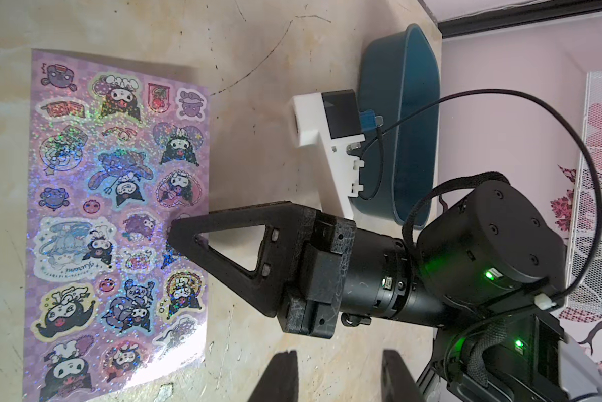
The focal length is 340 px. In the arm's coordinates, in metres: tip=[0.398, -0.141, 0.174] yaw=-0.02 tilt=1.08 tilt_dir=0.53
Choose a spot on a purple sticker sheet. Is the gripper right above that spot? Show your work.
Purple sticker sheet: at (115, 328)
Where the gripper would land: (80, 285)
Gap right in the image ~ 0.018 m
Gap up in the image ~ -0.028 m
Image right, in the arm's axes = (cos(yaw), sin(yaw)) = (cos(-0.02), sin(-0.02)) = (1.000, -0.020)
Image up, in the arm's axes = (-sin(yaw), cos(yaw)) = (0.020, 1.000)
Move = gap right * image right + gap up * image up = 0.018 * (1.000, -0.020) + (-0.028) * (0.020, 1.000) = (0.017, -0.028) m
Goal = tip + move = (0.398, -0.141) + (0.017, -0.028) = (0.415, -0.169) m
Length of the move = sqrt(0.017**2 + (-0.028)**2) = 0.033 m
Lined up (within 0.02 m)? 0.033 >= 0.02, so no
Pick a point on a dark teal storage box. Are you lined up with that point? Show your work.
Dark teal storage box: at (397, 72)
Where the gripper would land: (80, 285)
Gap right in the image ~ 0.294 m
Gap up in the image ~ 0.172 m
Image right, in the arm's axes = (cos(yaw), sin(yaw)) = (cos(-0.02), sin(-0.02)) = (1.000, -0.020)
Image up, in the arm's axes = (-sin(yaw), cos(yaw)) = (0.020, 1.000)
Move = gap right * image right + gap up * image up = 0.294 * (1.000, -0.020) + 0.172 * (0.020, 1.000) = (0.297, 0.166) m
Goal = tip + move = (0.398, -0.141) + (0.297, 0.166) = (0.695, 0.025) m
Length of the move = sqrt(0.297**2 + 0.166**2) = 0.340 m
Lined up (within 0.02 m)? 0.340 >= 0.02, so no
